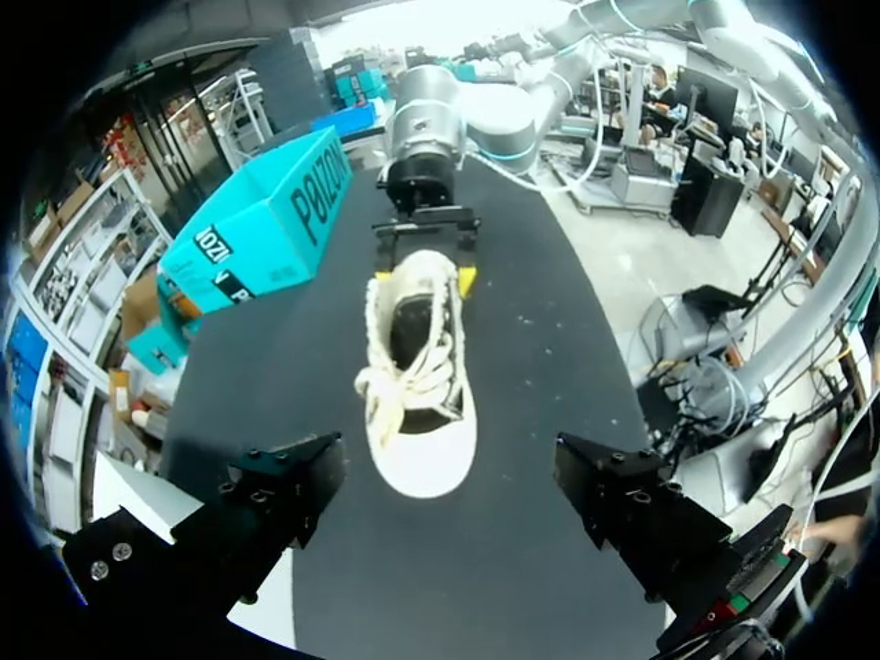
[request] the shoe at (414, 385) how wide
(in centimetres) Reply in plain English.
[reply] The real-world width of the shoe at (414, 385) is close to 8.9 centimetres.
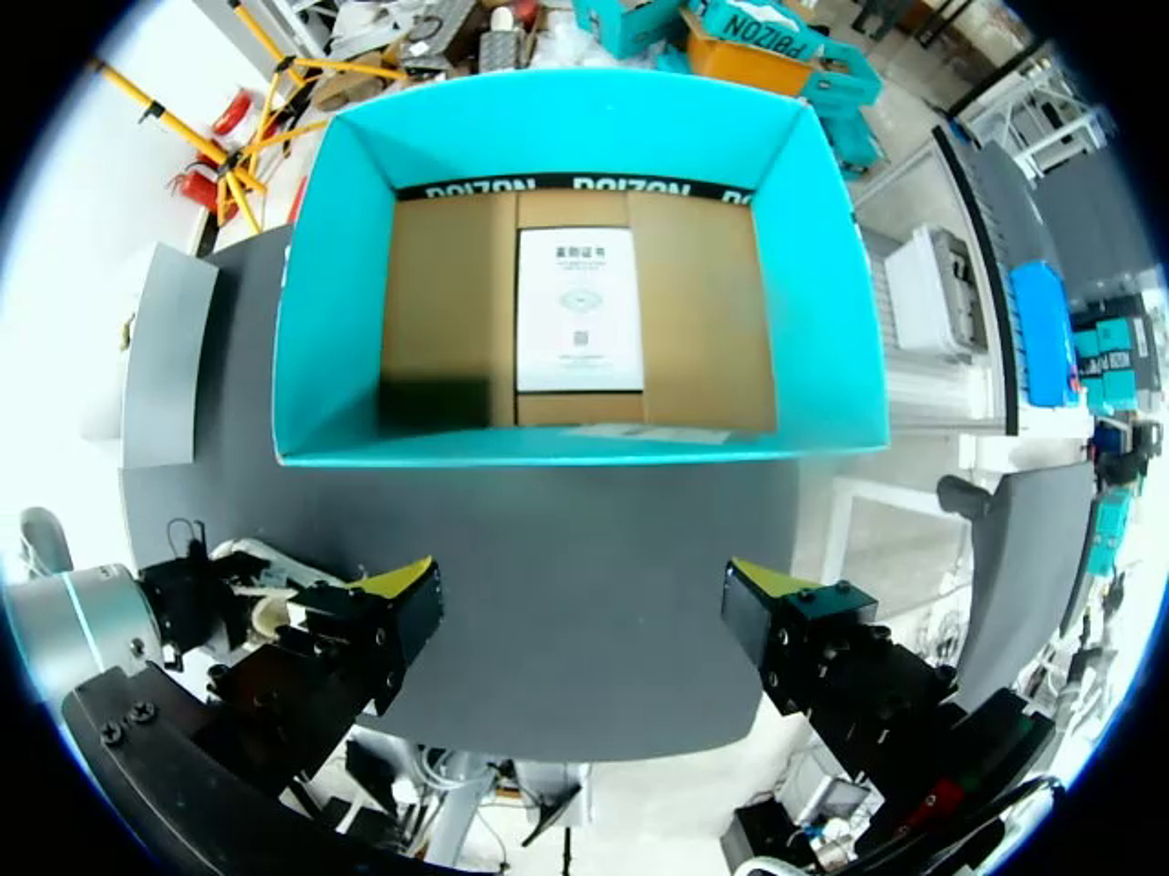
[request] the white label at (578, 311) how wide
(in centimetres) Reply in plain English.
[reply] The real-world width of the white label at (578, 311) is close to 11.2 centimetres.
